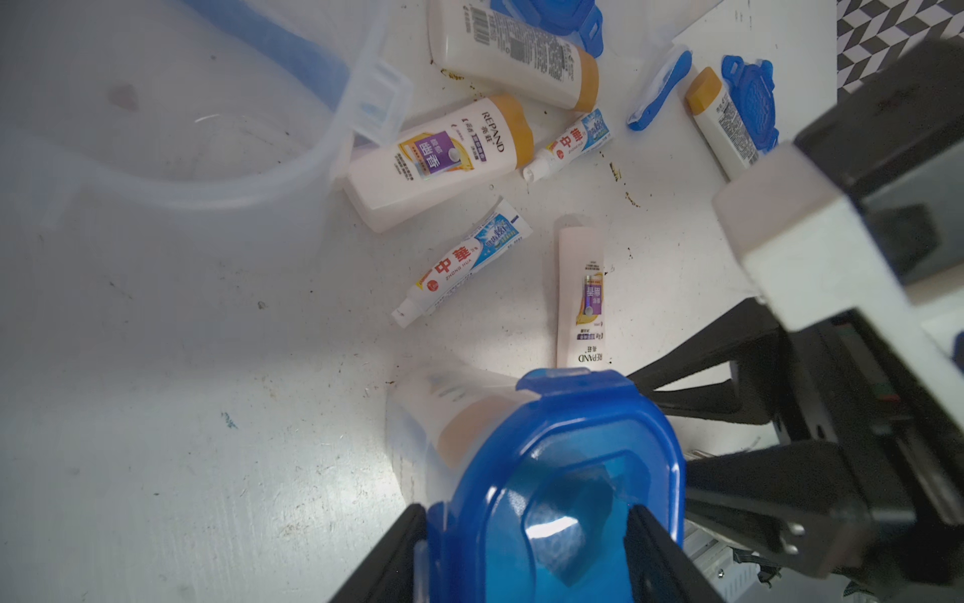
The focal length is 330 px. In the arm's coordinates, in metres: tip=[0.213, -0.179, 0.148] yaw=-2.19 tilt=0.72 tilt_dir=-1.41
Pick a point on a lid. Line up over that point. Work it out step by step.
Lid: pixel (563, 470)
Where the gripper would land: (512, 514)
Offset right in the picture ≈ 0.006 m
Offset up in the picture ≈ 0.015 m
Picture right, in the arm's axes = (cos(yaw), sin(yaw)) = (cos(-2.19), sin(-2.19)) = (-0.580, -0.814)
Picture up, in the arm's axes = (-sin(yaw), cos(yaw)) = (0.814, -0.580)
Move = offset right × picture right + offset up × picture up = 0.006 × (-0.580, -0.814) + 0.015 × (0.814, -0.580) = (0.009, -0.014) m
Target = tip + move = (0.213, -0.179) + (0.009, -0.014) = (0.222, -0.193) m
Distance to move = √(0.009² + (-0.014)²) = 0.017 m
Lined up before moving (within 0.02 m)? 0.017 < 0.02, so yes
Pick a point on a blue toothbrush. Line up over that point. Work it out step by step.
Blue toothbrush: pixel (657, 91)
Where the gripper would land: (512, 514)
Offset right in the picture ≈ 0.216 m
Offset up in the picture ≈ 0.247 m
Picture right, in the arm's axes = (cos(yaw), sin(yaw)) = (cos(-2.19), sin(-2.19)) = (-0.580, -0.814)
Picture up, in the arm's axes = (-sin(yaw), cos(yaw)) = (0.814, -0.580)
Move = offset right × picture right + offset up × picture up = 0.216 × (-0.580, -0.814) + 0.247 × (0.814, -0.580) = (0.076, -0.319) m
Target = tip + move = (0.213, -0.179) + (0.076, -0.319) = (0.289, -0.498) m
Distance to move = √(0.076² + (-0.319)²) = 0.328 m
Lined up before moving (within 0.02 m)? 0.328 ≥ 0.02, so no
